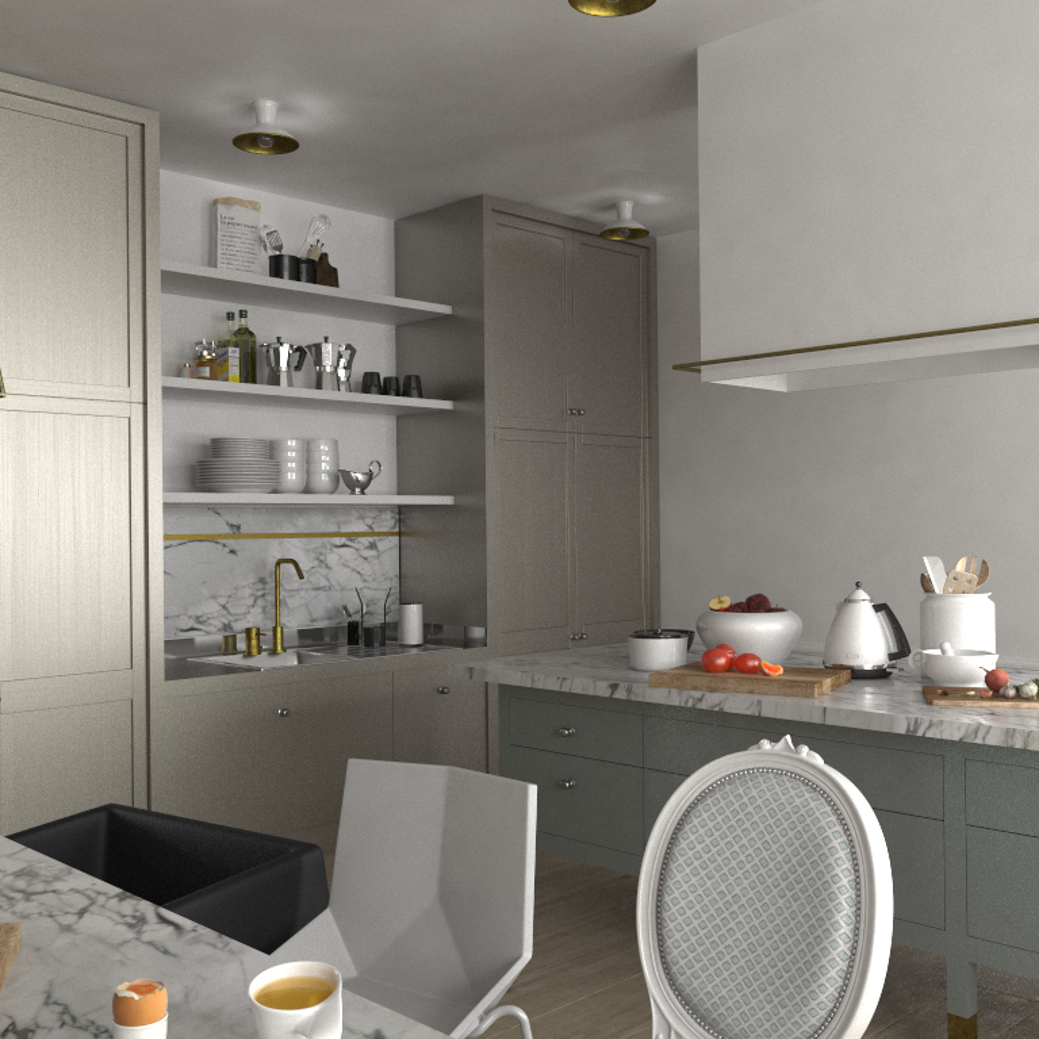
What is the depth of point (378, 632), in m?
4.53
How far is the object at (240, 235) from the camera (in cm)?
432.8
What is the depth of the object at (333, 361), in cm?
439.2
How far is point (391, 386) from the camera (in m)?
4.61
